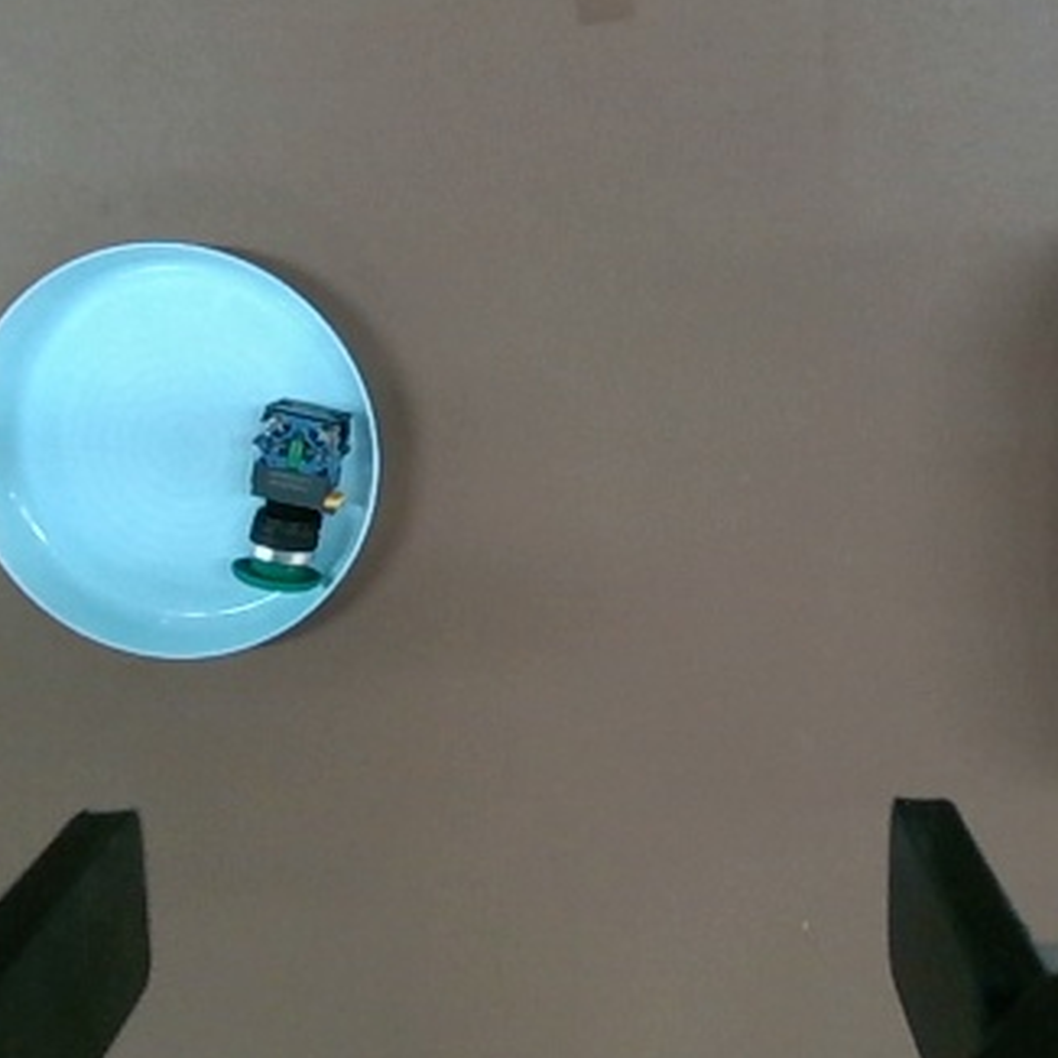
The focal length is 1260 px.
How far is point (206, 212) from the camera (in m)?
0.551
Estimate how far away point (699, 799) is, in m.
0.575
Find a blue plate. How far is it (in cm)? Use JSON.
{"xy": [121, 387], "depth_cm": 56.1}
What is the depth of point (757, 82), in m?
0.532
